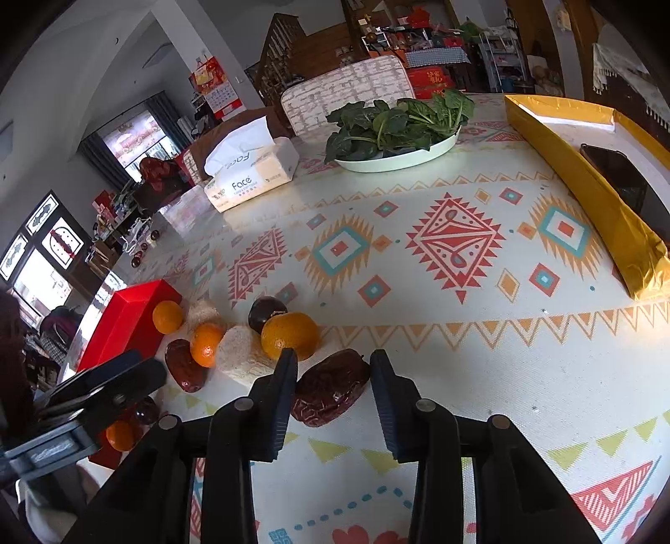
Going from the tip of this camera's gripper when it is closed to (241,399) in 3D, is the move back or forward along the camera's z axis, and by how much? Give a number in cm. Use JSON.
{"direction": "back", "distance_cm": 5.2}

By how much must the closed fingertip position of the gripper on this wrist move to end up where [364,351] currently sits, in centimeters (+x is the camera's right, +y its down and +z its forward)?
(1.8, -0.1, 1.5)

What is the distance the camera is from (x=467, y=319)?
5.06 inches

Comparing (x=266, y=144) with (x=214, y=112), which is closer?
(x=266, y=144)

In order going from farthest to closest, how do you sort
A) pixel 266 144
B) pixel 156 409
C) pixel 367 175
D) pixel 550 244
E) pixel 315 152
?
pixel 315 152 → pixel 266 144 → pixel 367 175 → pixel 156 409 → pixel 550 244

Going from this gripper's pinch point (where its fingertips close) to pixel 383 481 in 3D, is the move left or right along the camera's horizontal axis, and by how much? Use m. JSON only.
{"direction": "right", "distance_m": 0.024}

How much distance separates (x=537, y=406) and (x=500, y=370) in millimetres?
29

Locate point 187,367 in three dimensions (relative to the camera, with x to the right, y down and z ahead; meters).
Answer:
(-0.109, 0.060, 0.168)

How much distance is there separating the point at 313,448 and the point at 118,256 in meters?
4.761

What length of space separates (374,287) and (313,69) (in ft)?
13.157

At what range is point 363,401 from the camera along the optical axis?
0.125 metres

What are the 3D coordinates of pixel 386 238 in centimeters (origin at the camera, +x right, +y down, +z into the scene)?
(4.3, -3.9, 19.5)

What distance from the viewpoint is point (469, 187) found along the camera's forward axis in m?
0.193

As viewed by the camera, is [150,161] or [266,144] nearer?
[266,144]

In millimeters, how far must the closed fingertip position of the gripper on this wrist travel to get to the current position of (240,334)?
60

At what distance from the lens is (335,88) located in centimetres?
62.0

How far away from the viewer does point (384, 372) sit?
97 millimetres

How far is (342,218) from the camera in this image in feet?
0.776

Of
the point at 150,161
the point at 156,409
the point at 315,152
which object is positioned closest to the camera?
the point at 156,409

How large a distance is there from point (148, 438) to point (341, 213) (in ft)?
0.765

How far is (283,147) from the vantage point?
337 mm

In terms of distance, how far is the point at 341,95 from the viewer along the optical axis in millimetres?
632

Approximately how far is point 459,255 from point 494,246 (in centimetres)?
2.7

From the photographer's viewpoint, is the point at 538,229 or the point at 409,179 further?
the point at 409,179

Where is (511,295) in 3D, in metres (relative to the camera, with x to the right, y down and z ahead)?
(0.105, 0.004, 0.123)

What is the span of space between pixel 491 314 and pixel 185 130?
7677 mm

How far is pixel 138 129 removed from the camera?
13.169 feet
